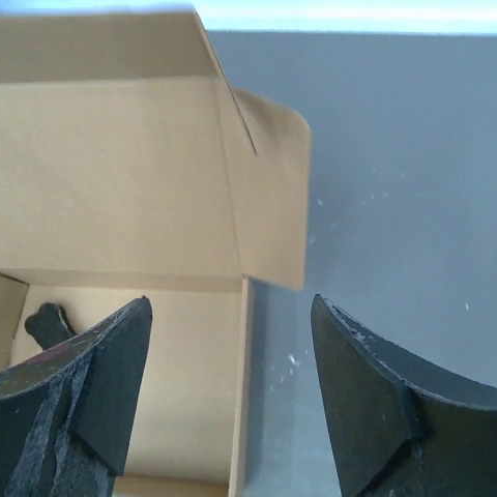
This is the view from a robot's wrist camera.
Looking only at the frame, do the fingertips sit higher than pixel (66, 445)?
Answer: Yes.
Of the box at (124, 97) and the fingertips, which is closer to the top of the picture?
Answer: The box at (124, 97) is nearer the top of the picture than the fingertips.
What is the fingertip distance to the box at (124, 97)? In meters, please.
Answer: The box at (124, 97) is 0.13 meters away.
